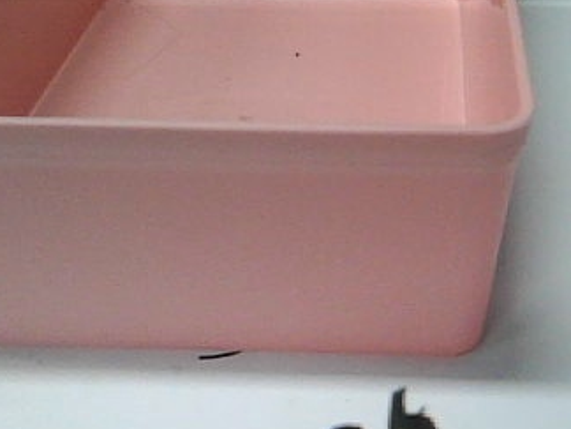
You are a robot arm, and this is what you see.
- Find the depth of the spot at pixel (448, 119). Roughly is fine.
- Approximately 17 in.
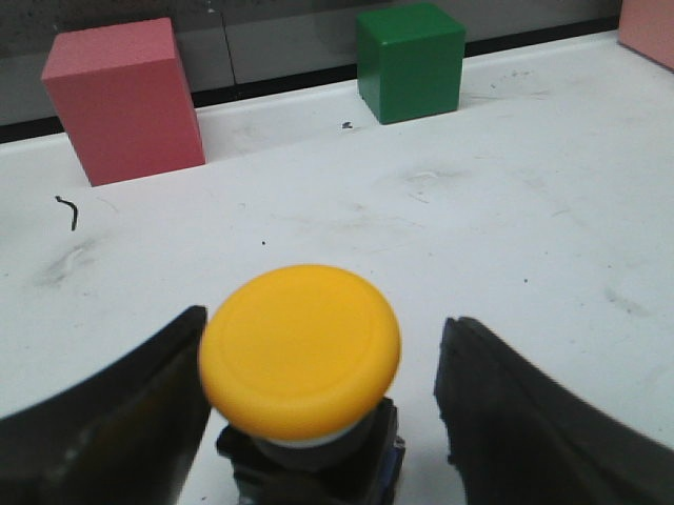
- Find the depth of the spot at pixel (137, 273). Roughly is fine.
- Approximately 9 in.
